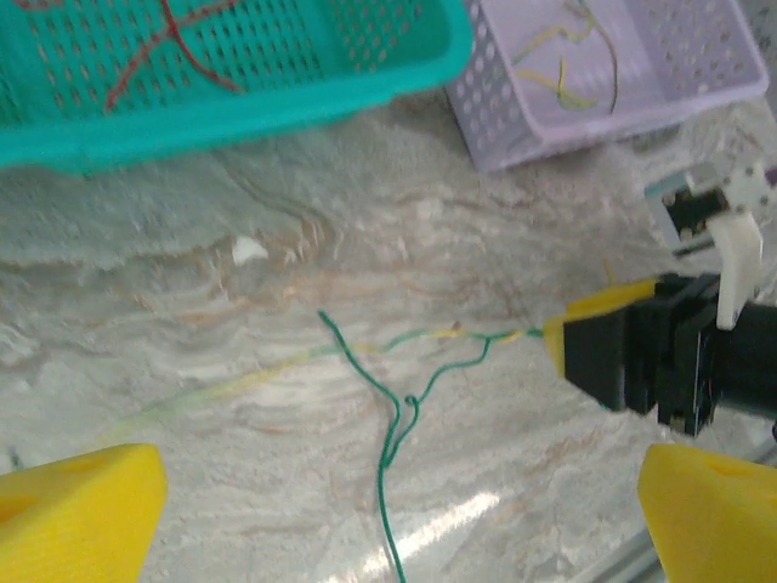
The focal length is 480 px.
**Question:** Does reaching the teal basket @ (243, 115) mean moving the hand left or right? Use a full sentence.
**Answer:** To center on the teal basket @ (243, 115), the arm must translate left.

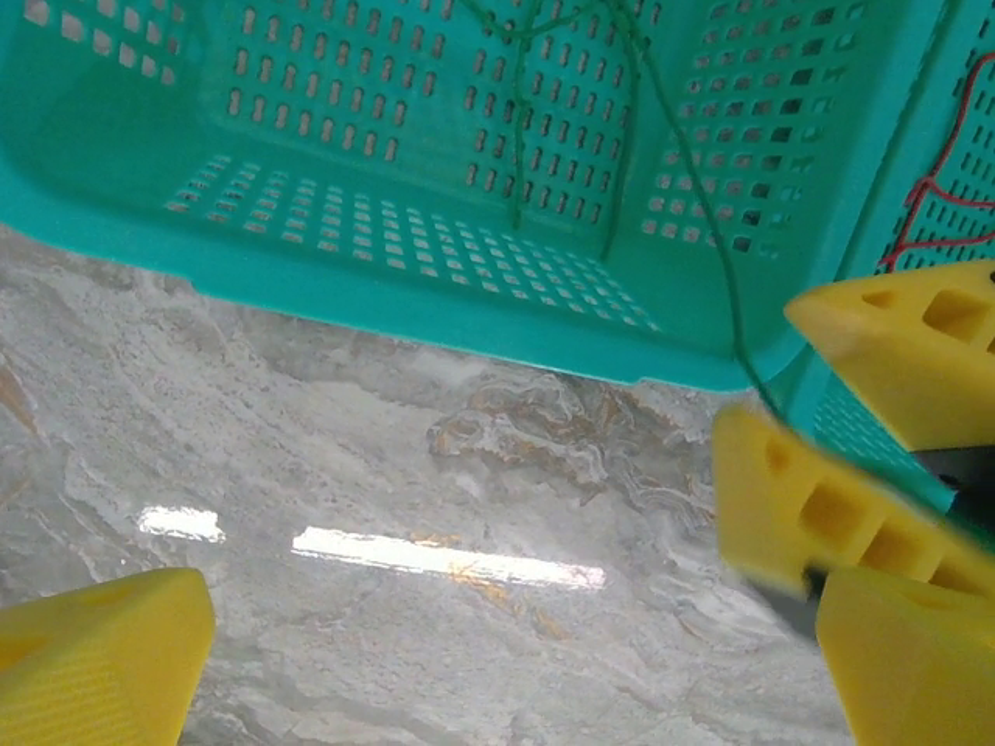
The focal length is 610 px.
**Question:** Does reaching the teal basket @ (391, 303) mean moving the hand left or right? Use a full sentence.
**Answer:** To center on the teal basket @ (391, 303), the arm must translate left.

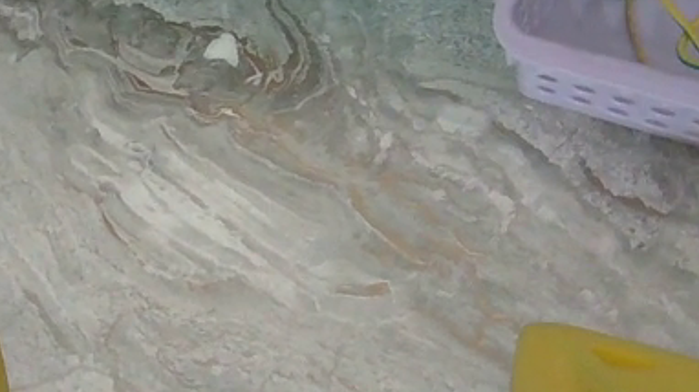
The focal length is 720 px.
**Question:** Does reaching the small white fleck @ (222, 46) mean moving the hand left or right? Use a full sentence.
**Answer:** To center on the small white fleck @ (222, 46), the arm must translate left.

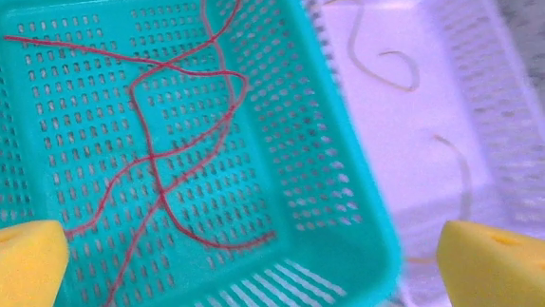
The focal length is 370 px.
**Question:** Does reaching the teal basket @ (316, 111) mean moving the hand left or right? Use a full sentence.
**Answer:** To center on the teal basket @ (316, 111), the arm must translate right.

